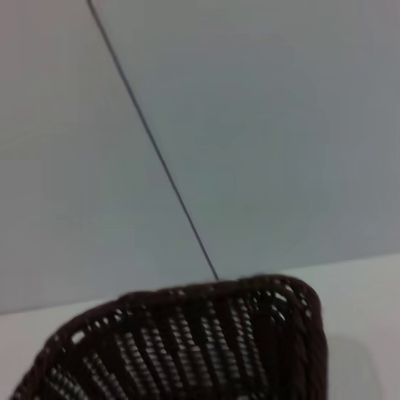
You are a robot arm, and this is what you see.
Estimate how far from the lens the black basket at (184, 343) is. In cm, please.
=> 44.4 centimetres
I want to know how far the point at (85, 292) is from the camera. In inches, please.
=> 24.8 inches
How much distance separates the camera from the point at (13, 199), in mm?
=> 564 millimetres
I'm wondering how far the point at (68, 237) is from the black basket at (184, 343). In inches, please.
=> 8.2 inches
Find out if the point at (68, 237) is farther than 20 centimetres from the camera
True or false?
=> True
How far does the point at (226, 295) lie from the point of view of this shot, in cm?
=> 42.0 centimetres
